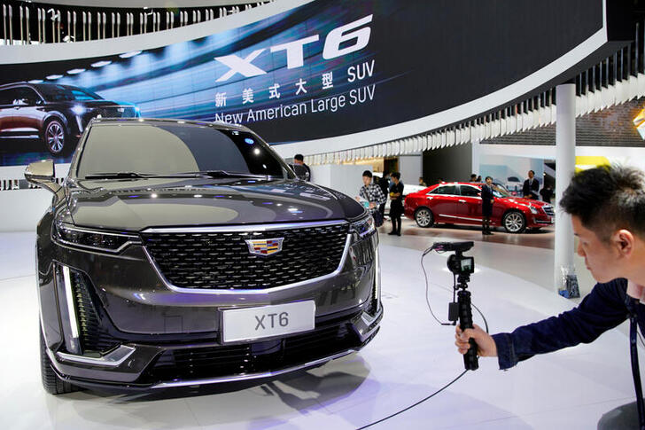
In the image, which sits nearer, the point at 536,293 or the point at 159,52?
the point at 536,293

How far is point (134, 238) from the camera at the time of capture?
1.85 meters

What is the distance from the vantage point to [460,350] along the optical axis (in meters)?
1.40

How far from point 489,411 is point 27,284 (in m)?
4.76

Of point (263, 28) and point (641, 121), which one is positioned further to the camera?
point (641, 121)

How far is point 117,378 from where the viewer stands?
181 cm

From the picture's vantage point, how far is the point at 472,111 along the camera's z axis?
5.46 meters

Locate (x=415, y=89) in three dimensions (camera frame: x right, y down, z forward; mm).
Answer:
(1302, -1741, 6688)

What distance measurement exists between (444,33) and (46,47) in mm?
11099

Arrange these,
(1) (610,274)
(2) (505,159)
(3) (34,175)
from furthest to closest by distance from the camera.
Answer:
(2) (505,159)
(3) (34,175)
(1) (610,274)

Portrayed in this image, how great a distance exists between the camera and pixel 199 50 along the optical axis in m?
11.0

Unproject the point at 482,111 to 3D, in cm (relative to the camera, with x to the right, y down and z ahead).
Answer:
(176, -114, 529)

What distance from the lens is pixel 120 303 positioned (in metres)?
1.81

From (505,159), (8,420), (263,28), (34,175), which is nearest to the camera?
(8,420)

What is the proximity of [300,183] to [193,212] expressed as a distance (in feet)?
3.24

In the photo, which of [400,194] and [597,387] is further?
[400,194]

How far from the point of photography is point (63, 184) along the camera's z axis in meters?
2.71

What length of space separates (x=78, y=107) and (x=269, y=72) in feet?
18.8

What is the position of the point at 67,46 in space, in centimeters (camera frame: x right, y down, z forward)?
(-658, -435, 1239)

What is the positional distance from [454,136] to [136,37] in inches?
350

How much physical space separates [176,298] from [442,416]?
4.24 ft

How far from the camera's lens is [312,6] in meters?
8.74

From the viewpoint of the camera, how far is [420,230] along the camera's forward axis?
10.9 meters
